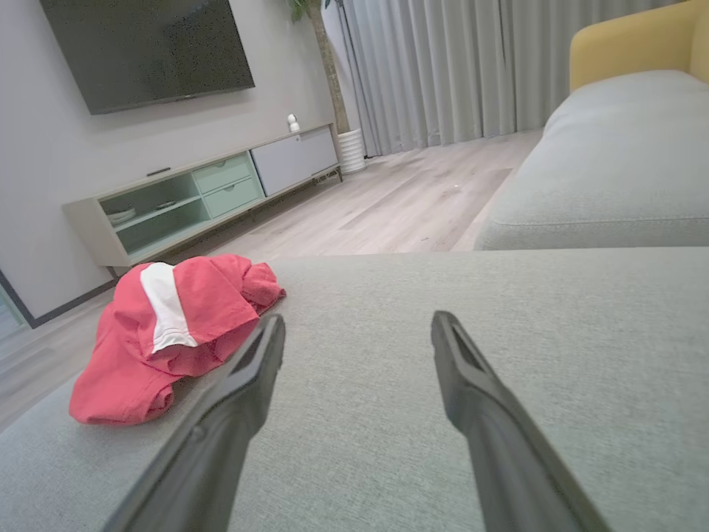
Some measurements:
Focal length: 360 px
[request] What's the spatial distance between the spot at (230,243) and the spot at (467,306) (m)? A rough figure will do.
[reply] 2.2 m
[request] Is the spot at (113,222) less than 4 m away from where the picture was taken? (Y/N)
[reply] Y
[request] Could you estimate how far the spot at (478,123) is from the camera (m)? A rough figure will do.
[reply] 3.6 m
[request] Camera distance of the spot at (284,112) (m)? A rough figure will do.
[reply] 3.2 m
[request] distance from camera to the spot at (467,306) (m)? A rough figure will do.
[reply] 0.3 m
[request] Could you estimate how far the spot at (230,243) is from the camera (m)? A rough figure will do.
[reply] 2.3 m
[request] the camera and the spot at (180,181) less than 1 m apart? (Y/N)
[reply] N
